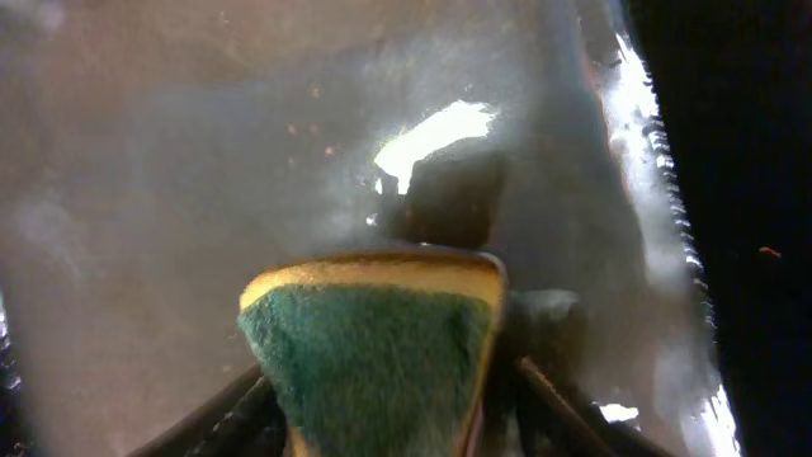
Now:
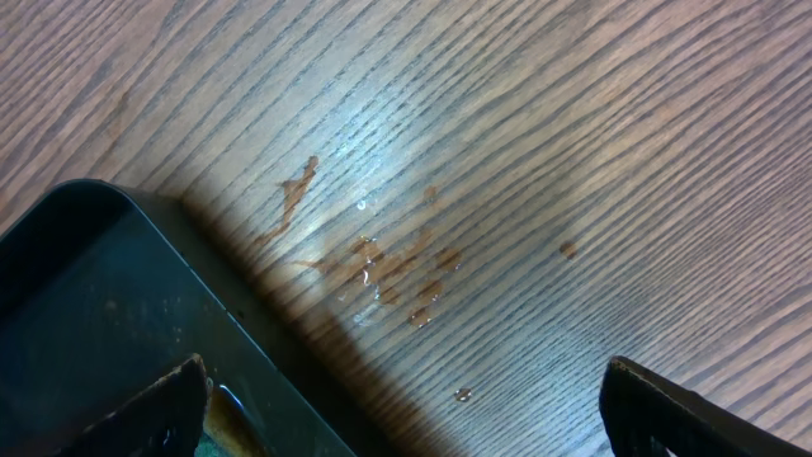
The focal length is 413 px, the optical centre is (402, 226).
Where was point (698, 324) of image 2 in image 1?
out of view
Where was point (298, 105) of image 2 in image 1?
out of view
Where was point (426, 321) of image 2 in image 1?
out of view
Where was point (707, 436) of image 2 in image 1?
on the gripper
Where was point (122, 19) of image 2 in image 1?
out of view
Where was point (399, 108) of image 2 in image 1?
out of view
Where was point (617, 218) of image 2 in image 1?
out of view
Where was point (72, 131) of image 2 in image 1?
out of view
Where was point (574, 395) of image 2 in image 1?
out of view
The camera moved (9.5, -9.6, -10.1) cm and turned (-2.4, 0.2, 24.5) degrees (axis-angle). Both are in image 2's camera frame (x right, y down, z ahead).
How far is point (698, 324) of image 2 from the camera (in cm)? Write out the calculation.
Same point in image 1: out of view, so can't triangulate
Depth ≈ 19.0 cm
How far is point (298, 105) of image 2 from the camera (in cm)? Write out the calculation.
Same point in image 1: out of view, so can't triangulate
Depth ≈ 18.7 cm
